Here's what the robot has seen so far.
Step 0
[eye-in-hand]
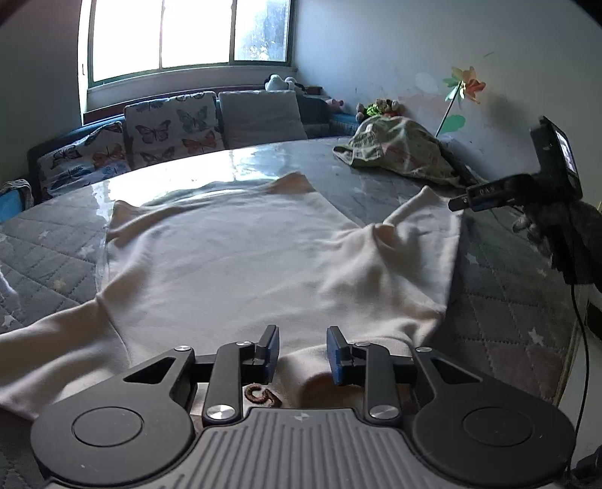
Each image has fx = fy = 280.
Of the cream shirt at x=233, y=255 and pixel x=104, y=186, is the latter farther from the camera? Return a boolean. true
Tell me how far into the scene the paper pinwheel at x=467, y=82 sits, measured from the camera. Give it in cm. 116.4 centimeters
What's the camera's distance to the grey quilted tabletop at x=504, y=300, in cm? 23.5 centimeters
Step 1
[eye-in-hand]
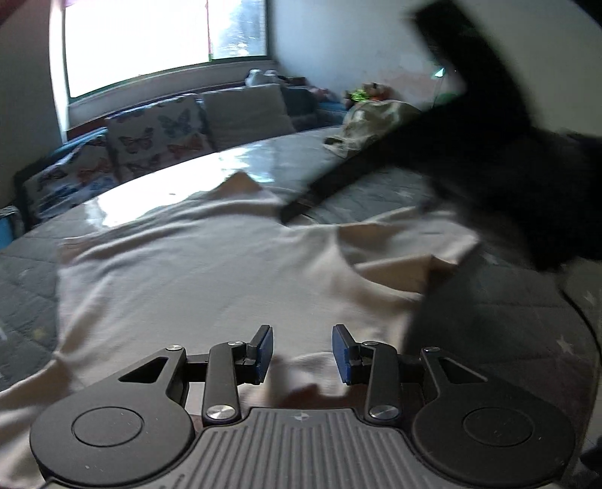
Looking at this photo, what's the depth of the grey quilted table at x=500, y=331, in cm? 17.7 centimeters
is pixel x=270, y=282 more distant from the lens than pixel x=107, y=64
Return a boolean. false
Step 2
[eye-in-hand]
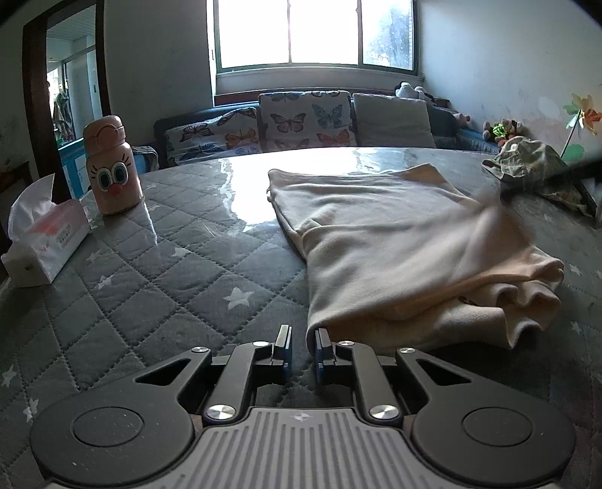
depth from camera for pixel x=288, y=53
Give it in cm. 211.5 centimeters
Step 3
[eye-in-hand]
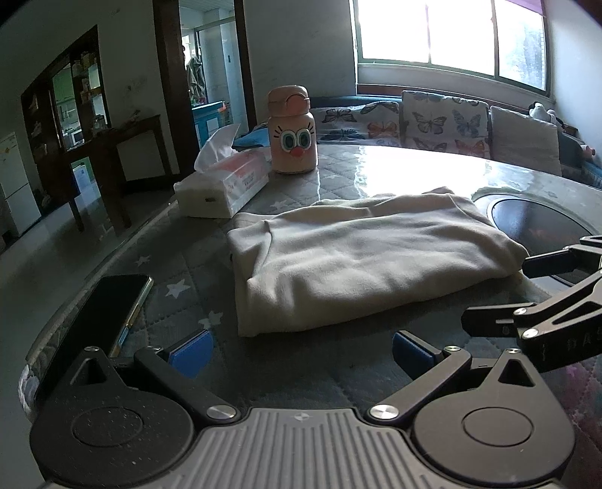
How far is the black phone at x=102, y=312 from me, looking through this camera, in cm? 21.0 centimeters
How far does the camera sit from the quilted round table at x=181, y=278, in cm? 25.9 centimeters
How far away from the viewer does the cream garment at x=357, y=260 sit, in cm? 23.0 centimeters
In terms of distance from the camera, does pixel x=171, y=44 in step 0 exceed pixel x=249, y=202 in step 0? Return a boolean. true
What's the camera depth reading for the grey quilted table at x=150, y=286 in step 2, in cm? 22.5 centimeters
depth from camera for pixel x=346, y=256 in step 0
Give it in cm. 26.2 centimeters
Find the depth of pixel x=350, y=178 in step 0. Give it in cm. 46.9 centimeters
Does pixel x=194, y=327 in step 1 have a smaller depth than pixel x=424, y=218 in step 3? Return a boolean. true
